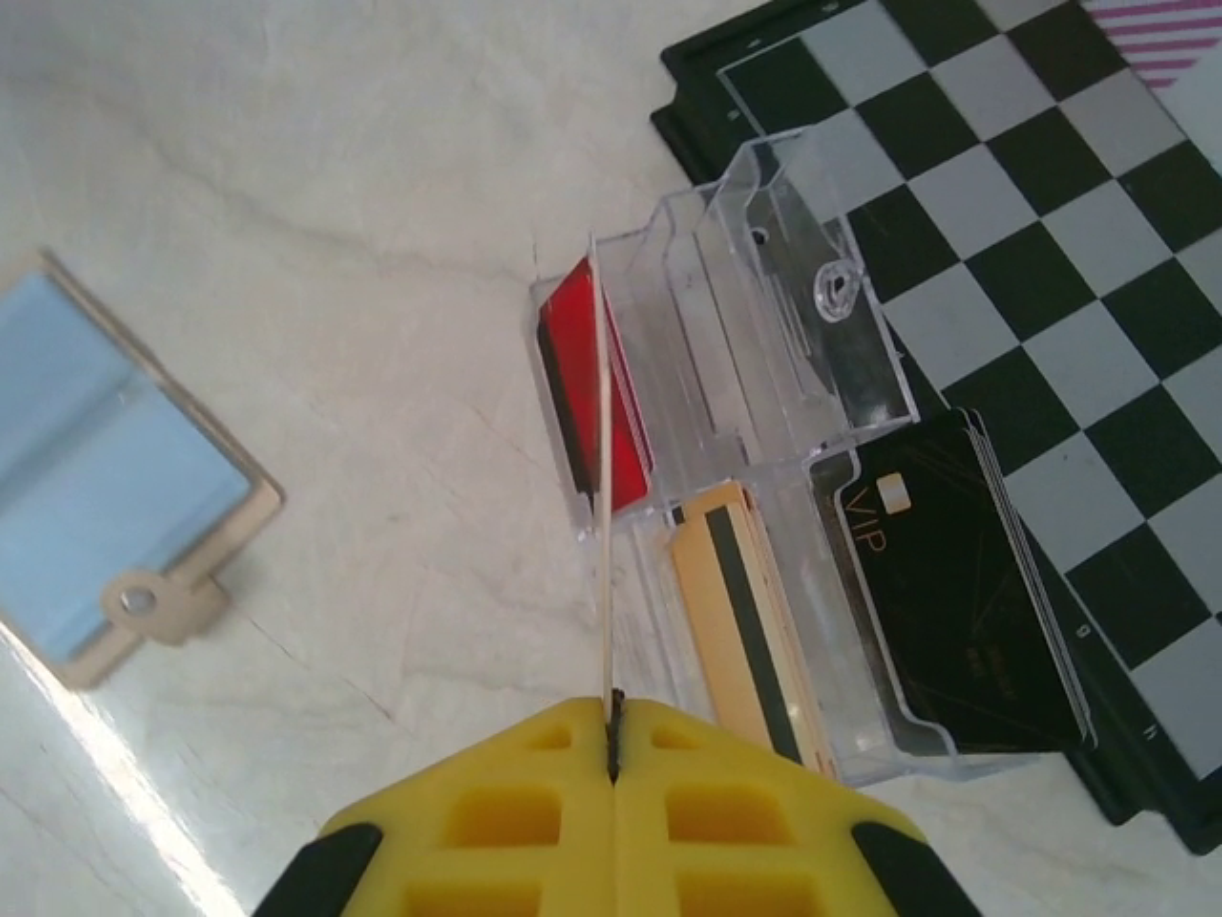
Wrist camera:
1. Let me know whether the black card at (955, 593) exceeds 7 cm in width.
No
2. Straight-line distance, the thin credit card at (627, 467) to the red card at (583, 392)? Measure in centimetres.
Around 3.8 cm
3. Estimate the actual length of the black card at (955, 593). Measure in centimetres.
Around 9.2 cm
